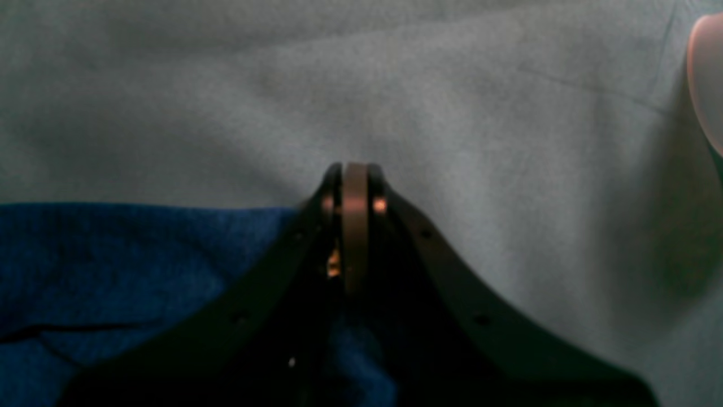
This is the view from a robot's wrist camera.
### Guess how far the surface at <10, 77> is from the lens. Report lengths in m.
Around 0.116 m.

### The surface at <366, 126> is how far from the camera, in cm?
Around 12.9 cm.

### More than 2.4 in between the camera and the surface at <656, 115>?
yes

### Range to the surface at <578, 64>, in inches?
The surface at <578, 64> sits about 5.5 in away.

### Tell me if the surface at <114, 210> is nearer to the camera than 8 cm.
no

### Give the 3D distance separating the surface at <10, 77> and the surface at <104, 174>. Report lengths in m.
Looks like 0.051 m.

